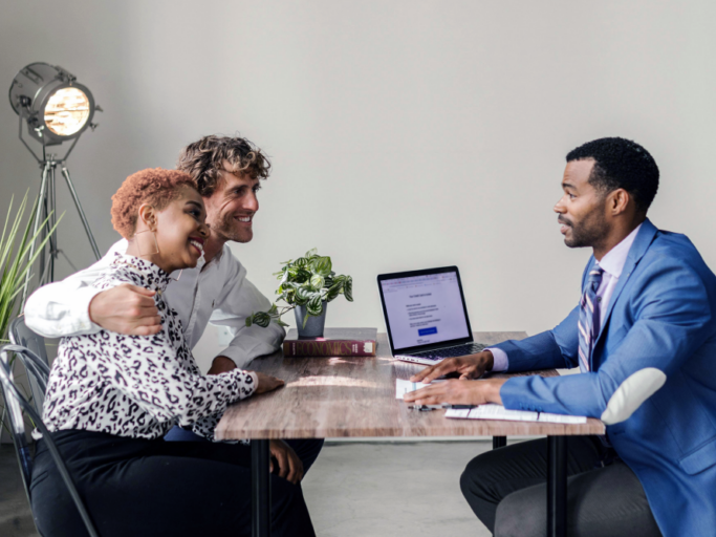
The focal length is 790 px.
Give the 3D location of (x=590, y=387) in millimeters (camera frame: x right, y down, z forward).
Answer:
(474, 242, 1585)

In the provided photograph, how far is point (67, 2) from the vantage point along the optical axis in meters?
3.76

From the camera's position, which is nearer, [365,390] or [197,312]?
[365,390]

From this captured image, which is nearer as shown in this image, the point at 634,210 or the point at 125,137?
the point at 634,210

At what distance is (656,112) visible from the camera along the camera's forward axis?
384 cm

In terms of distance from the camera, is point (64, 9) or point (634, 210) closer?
point (634, 210)

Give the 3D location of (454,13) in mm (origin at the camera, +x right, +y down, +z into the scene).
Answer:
(472, -1247, 3830)

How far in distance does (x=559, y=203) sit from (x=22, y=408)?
1346 mm

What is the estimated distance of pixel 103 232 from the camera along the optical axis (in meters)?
3.89

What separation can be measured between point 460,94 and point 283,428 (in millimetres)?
2692

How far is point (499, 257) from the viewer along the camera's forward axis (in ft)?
12.9

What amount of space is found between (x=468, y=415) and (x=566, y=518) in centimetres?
33

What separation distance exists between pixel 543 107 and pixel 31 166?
8.20 ft

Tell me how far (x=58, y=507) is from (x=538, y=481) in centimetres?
116

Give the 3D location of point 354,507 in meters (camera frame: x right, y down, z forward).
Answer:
(-0.01, 0.97, 3.20)

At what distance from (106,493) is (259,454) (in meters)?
0.34

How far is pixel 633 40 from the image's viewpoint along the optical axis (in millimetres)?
3805

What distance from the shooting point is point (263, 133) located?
3.86 metres

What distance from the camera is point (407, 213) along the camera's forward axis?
3.92 metres

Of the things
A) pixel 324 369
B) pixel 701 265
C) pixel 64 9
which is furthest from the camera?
pixel 64 9

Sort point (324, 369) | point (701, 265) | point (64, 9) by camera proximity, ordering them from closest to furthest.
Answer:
point (701, 265)
point (324, 369)
point (64, 9)

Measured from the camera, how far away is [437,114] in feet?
12.7

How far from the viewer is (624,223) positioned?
188 centimetres
